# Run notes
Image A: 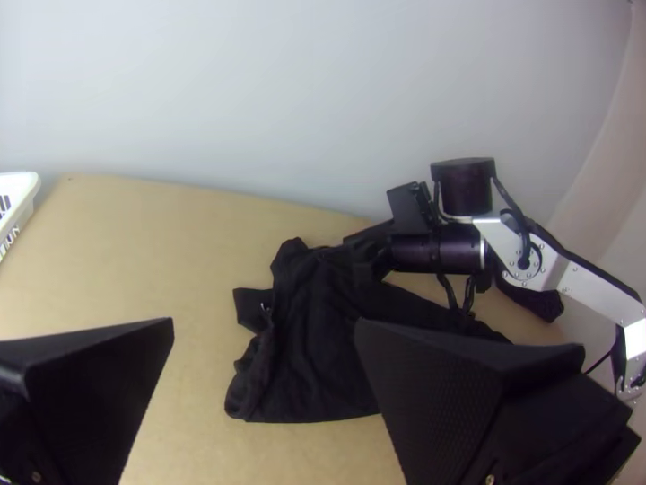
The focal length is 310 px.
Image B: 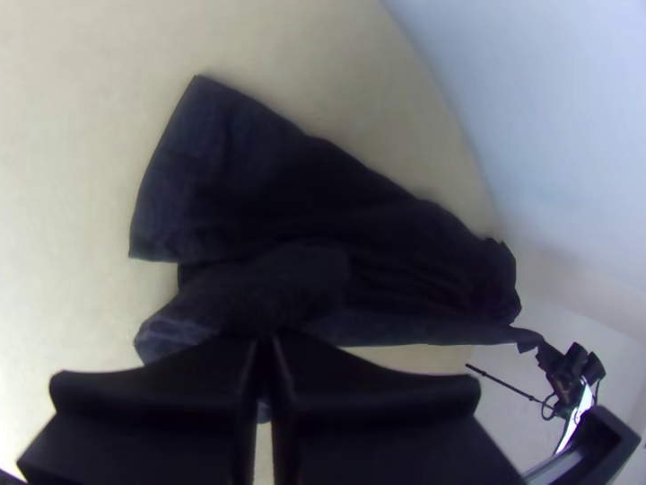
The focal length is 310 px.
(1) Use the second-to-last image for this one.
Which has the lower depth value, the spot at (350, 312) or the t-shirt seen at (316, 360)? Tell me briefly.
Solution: The t-shirt seen at (316, 360) is closer to the camera.
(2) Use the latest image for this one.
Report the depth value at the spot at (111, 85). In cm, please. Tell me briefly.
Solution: Around 12 cm.
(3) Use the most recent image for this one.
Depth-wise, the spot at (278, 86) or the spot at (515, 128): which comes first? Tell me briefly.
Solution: That's the spot at (278, 86).
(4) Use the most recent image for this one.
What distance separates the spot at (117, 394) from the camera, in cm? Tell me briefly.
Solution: Looks like 3 cm.
